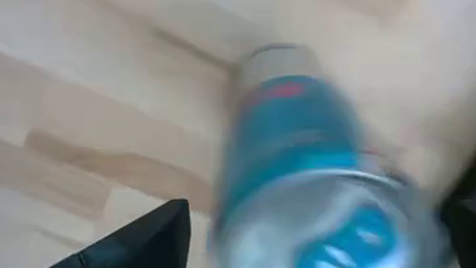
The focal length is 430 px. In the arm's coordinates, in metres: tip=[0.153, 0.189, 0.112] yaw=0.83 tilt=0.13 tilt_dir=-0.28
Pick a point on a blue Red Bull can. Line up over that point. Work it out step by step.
Blue Red Bull can: at (327, 239)
Going straight down, the gripper lands at: (331, 220)
Offset right in the image ≈ -0.003 m
Offset up in the image ≈ 0.007 m, after correcting for the viewing angle (in raw pixels, the point is below the landing spot)
Image right, in the arm's axes = (cos(yaw), sin(yaw)) = (cos(0.83), sin(0.83)) = (0.675, 0.738)
Image up, in the arm's axes = (-sin(yaw), cos(yaw)) = (-0.738, 0.675)
Move = offset right * image right + offset up * image up = -0.003 * (0.675, 0.738) + 0.007 * (-0.738, 0.675) = (-0.007, 0.003) m
Goal = tip + move = (0.153, 0.189) + (-0.007, 0.003) = (0.146, 0.192) m
Distance to move = sqrt((-0.007)^2 + 0.003^2) = 0.008 m
Already lined up (within 0.02 m)? 0.008 < 0.02, so yes
